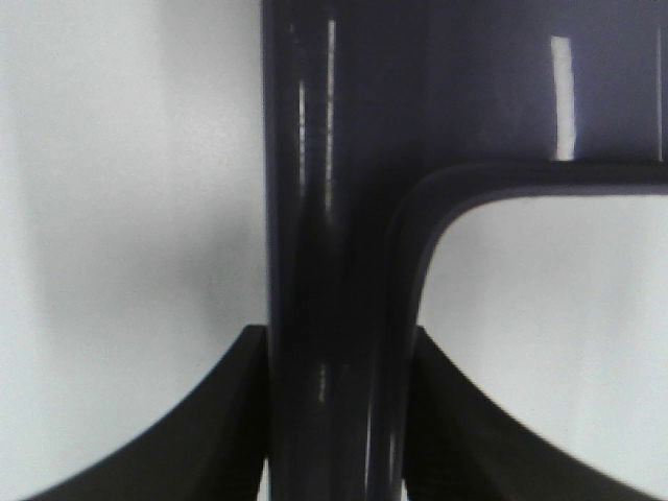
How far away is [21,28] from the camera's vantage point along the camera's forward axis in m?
0.124

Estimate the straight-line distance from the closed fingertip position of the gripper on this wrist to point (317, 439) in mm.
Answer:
21

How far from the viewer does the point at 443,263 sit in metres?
0.152

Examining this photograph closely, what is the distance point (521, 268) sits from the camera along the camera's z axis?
0.154m

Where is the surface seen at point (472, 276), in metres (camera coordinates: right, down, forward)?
(0.042, 0.014, 0.154)

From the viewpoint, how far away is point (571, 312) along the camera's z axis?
0.525 ft

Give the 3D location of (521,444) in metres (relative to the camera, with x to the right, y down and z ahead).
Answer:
(0.027, 0.030, 0.073)

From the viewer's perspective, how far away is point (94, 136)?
0.434 ft

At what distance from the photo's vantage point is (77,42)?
0.126 m

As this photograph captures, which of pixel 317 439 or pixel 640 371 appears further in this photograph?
pixel 640 371

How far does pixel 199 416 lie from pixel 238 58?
0.288ft

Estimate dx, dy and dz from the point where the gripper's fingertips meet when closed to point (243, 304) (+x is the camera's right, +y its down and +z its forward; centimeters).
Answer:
(-2.5, -1.0, 2.8)

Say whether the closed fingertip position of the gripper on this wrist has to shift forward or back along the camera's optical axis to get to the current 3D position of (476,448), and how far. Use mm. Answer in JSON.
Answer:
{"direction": "back", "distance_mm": 49}

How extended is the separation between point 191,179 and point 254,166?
17 millimetres

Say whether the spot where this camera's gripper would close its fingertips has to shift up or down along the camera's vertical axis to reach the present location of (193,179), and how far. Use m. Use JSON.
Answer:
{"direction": "up", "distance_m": 0.045}

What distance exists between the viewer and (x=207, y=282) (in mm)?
146

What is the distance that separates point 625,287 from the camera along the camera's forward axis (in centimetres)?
15.8

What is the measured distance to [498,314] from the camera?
15.8 cm

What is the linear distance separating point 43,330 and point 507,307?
0.135 meters

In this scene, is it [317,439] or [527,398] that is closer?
[317,439]

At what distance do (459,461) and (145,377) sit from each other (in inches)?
4.27

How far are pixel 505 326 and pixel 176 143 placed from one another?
110mm

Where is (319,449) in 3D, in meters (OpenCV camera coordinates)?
(-0.003, 0.054, 0.126)

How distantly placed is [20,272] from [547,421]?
0.166 meters
